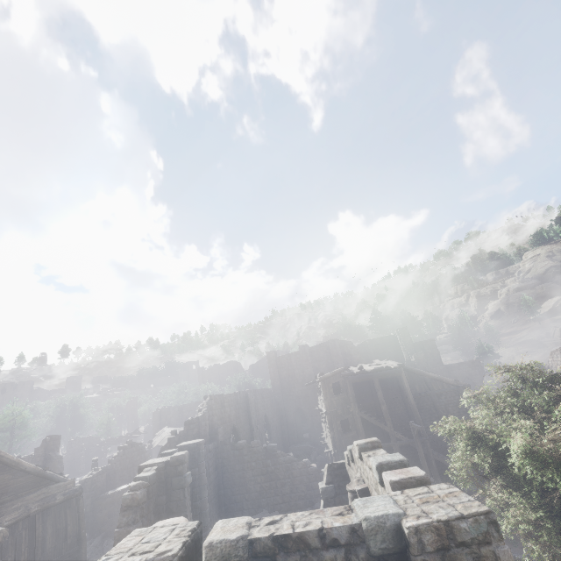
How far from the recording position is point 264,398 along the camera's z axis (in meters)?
34.4

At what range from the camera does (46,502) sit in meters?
12.7

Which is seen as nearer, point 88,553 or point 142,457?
point 88,553

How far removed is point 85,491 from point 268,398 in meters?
19.5

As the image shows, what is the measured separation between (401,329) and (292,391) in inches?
721

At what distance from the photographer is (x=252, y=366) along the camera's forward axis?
7281 cm

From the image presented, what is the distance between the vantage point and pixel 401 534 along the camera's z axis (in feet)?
13.8

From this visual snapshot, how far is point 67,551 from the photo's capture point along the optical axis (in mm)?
12945

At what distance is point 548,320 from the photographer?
7744 cm

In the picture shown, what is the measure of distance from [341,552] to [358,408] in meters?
20.8

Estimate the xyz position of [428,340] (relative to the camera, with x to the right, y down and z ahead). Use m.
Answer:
(25.36, 10.31, 48.16)

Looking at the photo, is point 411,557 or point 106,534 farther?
point 106,534

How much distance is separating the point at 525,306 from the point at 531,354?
68.8ft

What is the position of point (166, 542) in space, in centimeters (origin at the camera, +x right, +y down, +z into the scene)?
(-185, 427, 458)

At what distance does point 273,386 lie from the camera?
39.3m

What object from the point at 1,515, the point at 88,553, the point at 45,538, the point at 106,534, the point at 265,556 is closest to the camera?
the point at 265,556

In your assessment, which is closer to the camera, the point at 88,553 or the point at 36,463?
the point at 88,553

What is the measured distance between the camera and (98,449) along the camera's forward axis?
1700 inches

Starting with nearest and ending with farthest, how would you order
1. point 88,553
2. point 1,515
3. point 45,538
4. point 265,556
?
point 265,556 → point 1,515 → point 45,538 → point 88,553

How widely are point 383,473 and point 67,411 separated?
7421 cm

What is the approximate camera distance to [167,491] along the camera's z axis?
1320 cm

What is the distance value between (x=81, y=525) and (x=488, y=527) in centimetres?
1814

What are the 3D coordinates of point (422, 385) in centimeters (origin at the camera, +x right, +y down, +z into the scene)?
(1251, 926, 2480)
